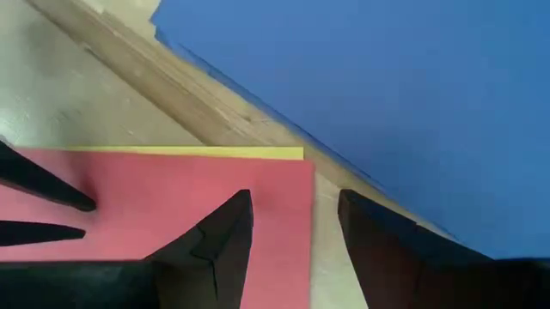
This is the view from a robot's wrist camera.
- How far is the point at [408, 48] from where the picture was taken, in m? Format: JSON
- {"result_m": 0.103}
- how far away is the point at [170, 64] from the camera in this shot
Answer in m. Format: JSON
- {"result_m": 0.127}
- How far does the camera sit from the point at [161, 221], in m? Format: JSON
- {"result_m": 0.133}
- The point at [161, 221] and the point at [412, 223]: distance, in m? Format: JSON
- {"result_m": 0.108}
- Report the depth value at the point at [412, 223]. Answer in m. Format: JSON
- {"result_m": 0.077}
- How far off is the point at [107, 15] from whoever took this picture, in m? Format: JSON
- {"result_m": 0.134}
